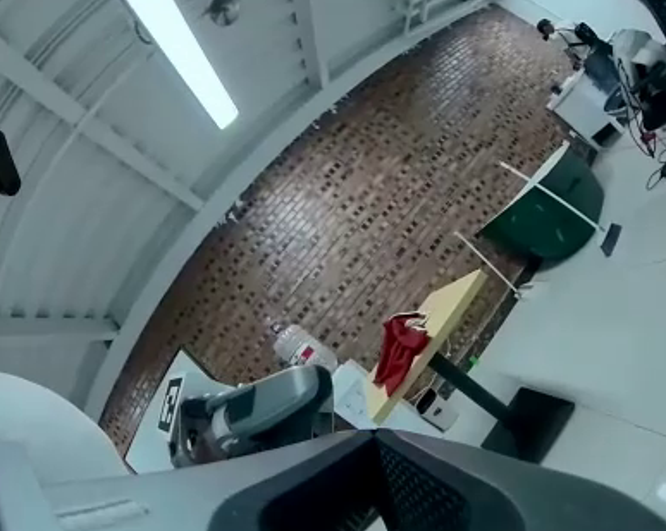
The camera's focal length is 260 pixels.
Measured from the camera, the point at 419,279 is 6.6 ft away.
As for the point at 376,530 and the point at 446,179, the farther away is the point at 446,179.
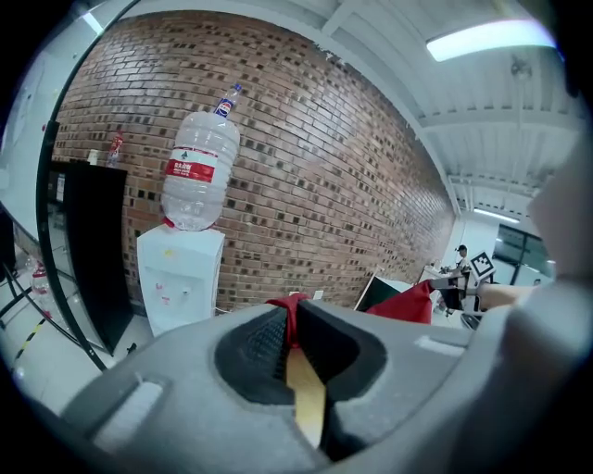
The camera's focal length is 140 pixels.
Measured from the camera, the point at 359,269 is 4.4 ft away.
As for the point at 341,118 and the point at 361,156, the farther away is the point at 361,156.
